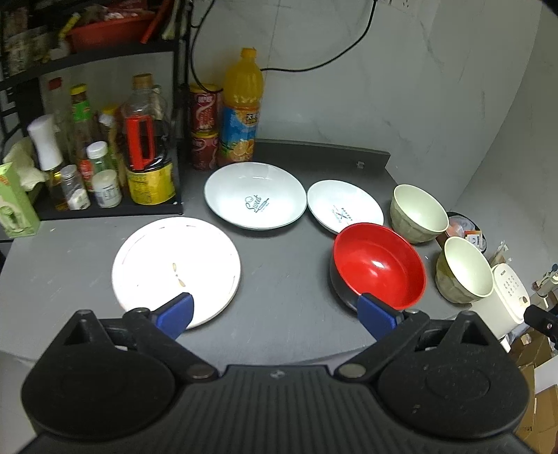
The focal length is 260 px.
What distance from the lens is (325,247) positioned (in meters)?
0.472

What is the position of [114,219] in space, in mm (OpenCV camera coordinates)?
(-311, -23, 428)

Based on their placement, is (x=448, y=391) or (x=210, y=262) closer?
(x=448, y=391)

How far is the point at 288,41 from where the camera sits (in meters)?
0.433

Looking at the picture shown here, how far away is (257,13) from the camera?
37.3 cm

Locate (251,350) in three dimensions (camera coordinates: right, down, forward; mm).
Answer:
(-32, 162, 322)

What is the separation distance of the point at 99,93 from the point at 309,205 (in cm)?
51.9

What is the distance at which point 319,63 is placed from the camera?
482 millimetres

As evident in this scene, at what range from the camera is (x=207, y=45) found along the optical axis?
16.05 inches

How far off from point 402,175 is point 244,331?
2.445 feet

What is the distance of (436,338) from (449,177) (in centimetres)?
104.0

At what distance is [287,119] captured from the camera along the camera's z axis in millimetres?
584

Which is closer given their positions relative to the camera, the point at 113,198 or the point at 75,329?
the point at 75,329

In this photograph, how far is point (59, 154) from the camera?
1.130 feet

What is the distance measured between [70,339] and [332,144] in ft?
2.277

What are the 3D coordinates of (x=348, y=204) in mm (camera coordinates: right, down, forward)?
(162, -59, 553)

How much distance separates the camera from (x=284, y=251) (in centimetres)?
45.0

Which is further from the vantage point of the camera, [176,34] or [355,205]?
[355,205]

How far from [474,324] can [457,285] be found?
39.7 cm

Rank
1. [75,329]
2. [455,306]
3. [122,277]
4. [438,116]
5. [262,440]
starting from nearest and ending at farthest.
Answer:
[262,440], [75,329], [122,277], [455,306], [438,116]

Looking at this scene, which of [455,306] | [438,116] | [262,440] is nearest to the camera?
[262,440]

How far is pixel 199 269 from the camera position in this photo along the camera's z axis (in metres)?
0.381

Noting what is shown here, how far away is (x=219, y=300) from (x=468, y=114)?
3.048 feet
